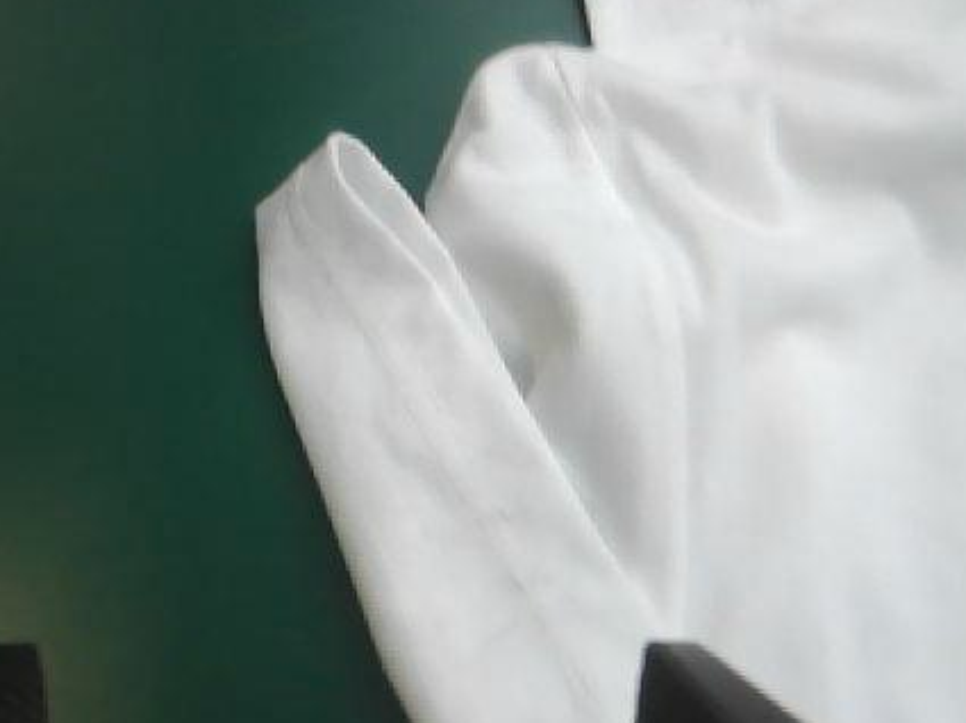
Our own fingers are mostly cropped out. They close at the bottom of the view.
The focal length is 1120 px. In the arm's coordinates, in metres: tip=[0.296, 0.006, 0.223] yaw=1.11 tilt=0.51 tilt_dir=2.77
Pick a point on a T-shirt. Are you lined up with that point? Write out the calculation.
T-shirt: pixel (417, 505)
Going straight down, the gripper lands at: (377, 648)
Gap right in the image ~ 0.010 m
Gap up in the image ~ 0.033 m
Image right, in the arm's axes = (cos(yaw), sin(yaw)) = (cos(1.11), sin(1.11)) = (0.445, 0.896)
Image up, in the arm's axes = (-sin(yaw), cos(yaw)) = (-0.896, 0.445)
Move = gap right * image right + gap up * image up = 0.010 * (0.445, 0.896) + 0.033 * (-0.896, 0.445) = (-0.025, 0.024) m
Goal = tip + move = (0.296, 0.006) + (-0.025, 0.024) = (0.271, 0.030) m
Distance to move = sqrt((-0.025)**2 + 0.024**2) = 0.035 m
Lined up (within 0.02 m)? 0.035 >= 0.02, so no
